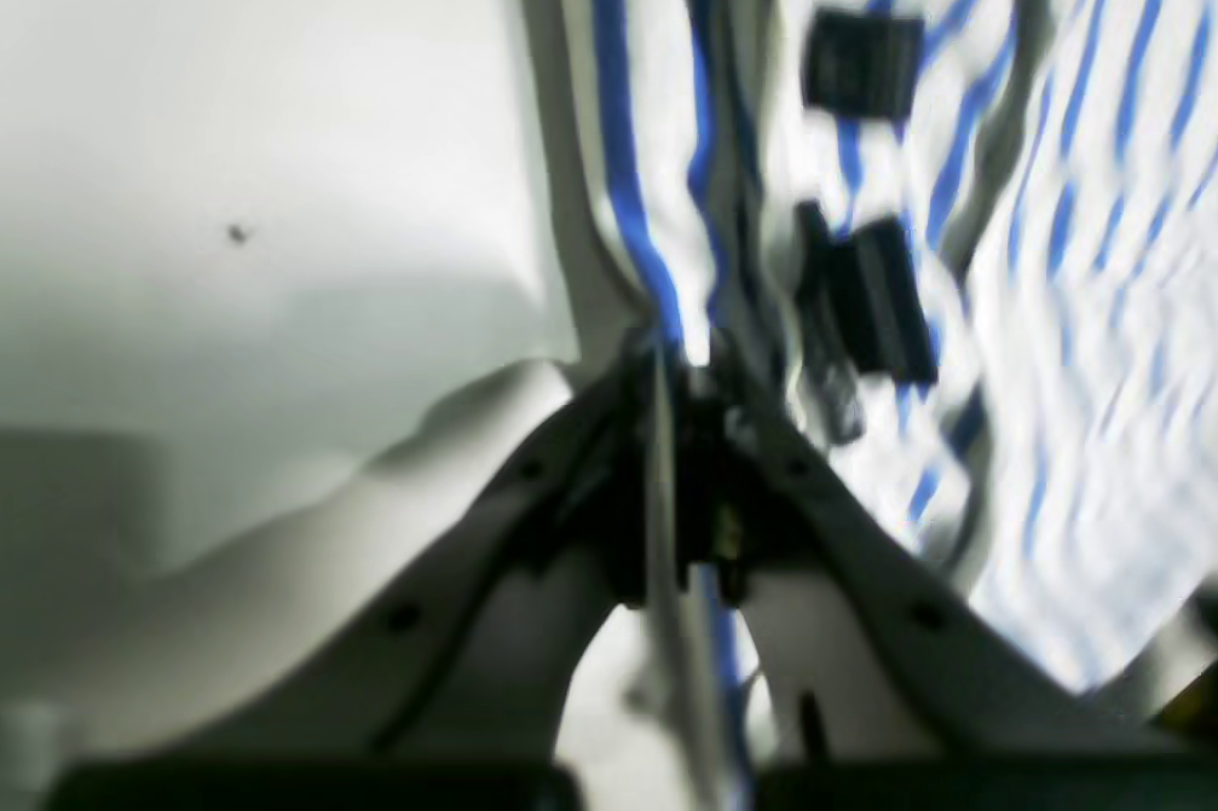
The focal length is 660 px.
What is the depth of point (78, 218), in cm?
9.0
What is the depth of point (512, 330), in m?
0.127
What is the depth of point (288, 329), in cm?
10.7
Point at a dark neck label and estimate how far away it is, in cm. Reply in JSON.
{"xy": [865, 62], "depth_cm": 14.1}
